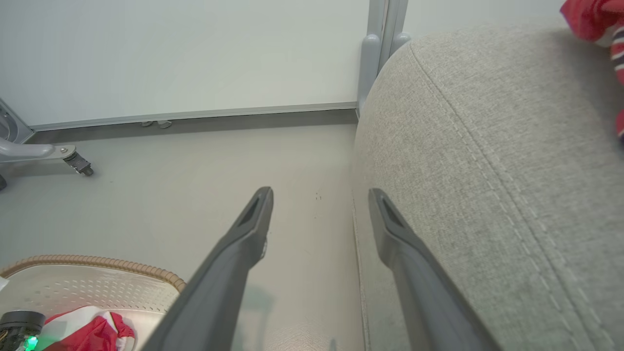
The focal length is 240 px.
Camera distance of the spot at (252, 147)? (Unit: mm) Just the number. 624
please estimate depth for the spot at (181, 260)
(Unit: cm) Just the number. 43.0
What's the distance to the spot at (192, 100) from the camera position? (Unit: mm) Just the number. 594
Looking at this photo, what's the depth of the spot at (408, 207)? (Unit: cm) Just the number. 14.9
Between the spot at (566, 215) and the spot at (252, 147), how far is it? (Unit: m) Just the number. 0.599
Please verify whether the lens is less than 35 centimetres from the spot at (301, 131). no
